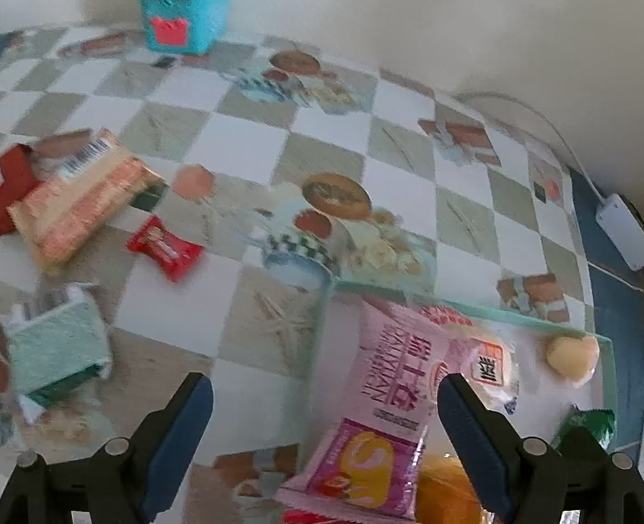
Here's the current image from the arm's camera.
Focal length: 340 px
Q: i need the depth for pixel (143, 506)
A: 53 mm
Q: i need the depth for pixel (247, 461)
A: 158 mm
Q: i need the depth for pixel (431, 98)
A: 332 mm
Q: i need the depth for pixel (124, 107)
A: 235 mm
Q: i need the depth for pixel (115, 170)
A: 176 mm
